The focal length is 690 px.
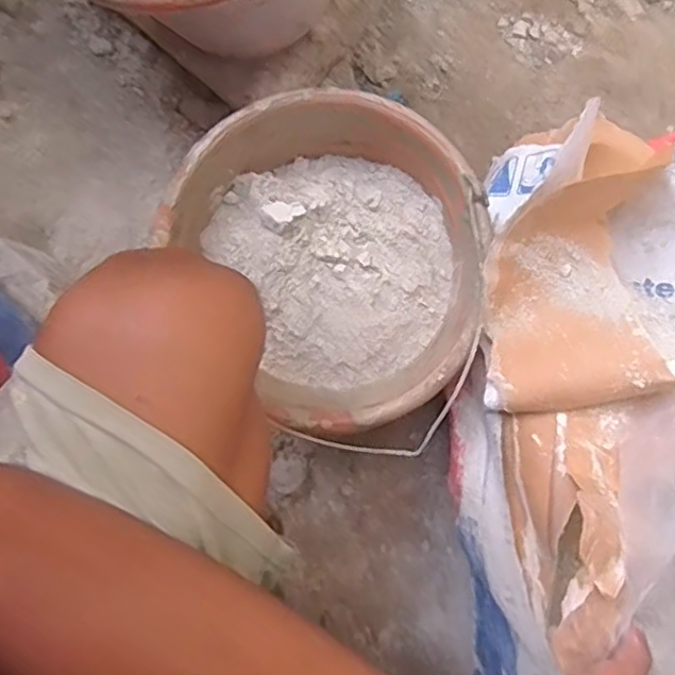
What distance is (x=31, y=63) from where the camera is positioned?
0.698 metres

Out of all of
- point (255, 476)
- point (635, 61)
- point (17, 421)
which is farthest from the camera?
point (635, 61)

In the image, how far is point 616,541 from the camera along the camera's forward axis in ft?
1.306

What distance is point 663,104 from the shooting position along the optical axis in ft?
2.010

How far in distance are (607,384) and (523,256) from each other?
10.5cm

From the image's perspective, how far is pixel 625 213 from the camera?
490 millimetres

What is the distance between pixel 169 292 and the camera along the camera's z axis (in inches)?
12.91

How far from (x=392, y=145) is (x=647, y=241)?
0.209 metres

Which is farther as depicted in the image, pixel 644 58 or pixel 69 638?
pixel 644 58

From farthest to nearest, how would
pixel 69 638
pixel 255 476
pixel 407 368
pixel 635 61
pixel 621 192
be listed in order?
pixel 635 61 > pixel 407 368 > pixel 621 192 > pixel 255 476 > pixel 69 638

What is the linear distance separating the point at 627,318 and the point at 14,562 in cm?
37.5

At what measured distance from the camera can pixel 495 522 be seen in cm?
50.2

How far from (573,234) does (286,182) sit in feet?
0.752

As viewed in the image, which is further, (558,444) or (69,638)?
(558,444)

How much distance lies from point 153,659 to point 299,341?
0.906 ft

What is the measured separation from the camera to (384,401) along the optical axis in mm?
497

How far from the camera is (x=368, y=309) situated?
1.698ft

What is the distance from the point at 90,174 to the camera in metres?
0.678

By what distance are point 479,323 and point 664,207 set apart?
0.161 meters

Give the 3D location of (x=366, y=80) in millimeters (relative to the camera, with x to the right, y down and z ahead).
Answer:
(28, -253, 650)

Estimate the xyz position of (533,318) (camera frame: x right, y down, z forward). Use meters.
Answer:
(0.143, -0.014, 0.488)

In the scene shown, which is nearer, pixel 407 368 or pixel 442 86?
pixel 407 368

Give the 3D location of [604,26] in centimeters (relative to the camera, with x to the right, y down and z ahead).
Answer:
(27.3, -31.9, 64.7)
